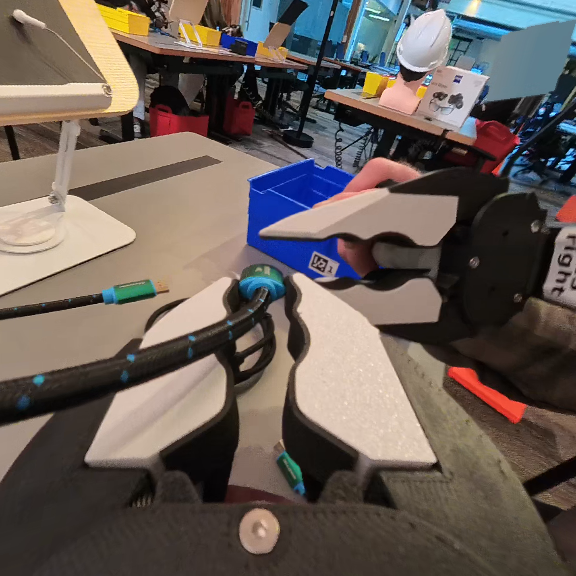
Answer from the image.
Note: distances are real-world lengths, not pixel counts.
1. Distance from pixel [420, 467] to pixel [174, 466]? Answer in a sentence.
The distance of pixel [174, 466] from pixel [420, 467] is about 0.047 metres.
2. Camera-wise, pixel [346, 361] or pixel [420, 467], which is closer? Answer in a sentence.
Between pixel [420, 467] and pixel [346, 361], the nearer to the camera turns out to be pixel [420, 467].
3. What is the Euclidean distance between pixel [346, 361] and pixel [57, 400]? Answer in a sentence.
The distance from pixel [346, 361] to pixel [57, 400] is 0.064 metres.
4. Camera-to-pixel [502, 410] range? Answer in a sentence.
The distance from the camera to pixel [502, 410] is 1.332 metres.
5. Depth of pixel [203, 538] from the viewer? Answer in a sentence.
Pixel [203, 538] lies at roughly 0.045 metres from the camera.
